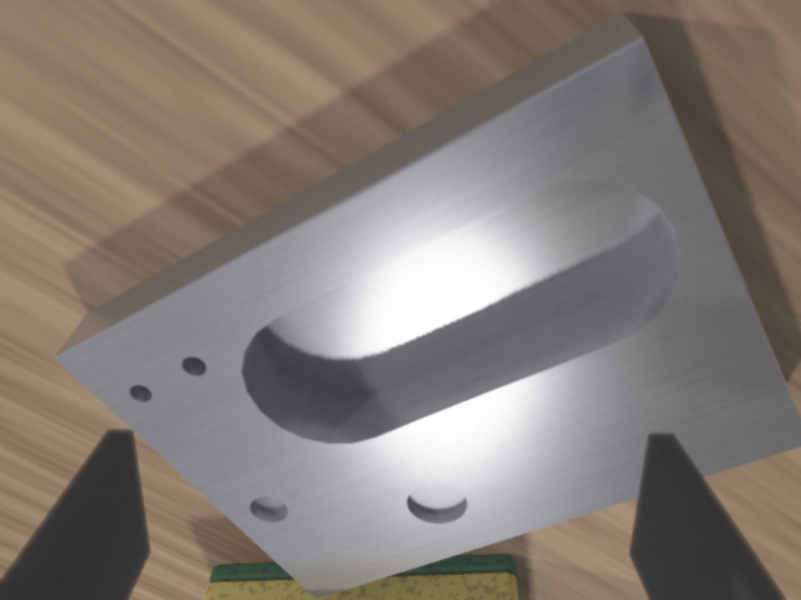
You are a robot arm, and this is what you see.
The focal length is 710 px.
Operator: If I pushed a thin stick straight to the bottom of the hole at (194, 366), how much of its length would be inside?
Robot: 0.5 cm
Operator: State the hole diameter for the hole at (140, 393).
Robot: 0.6 cm
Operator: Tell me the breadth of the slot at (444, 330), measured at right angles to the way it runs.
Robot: 4.3 cm
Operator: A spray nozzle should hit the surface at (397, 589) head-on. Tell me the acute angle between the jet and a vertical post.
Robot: 90°
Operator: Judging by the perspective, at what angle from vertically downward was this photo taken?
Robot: 35°
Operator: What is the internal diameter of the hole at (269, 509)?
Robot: 1.1 cm
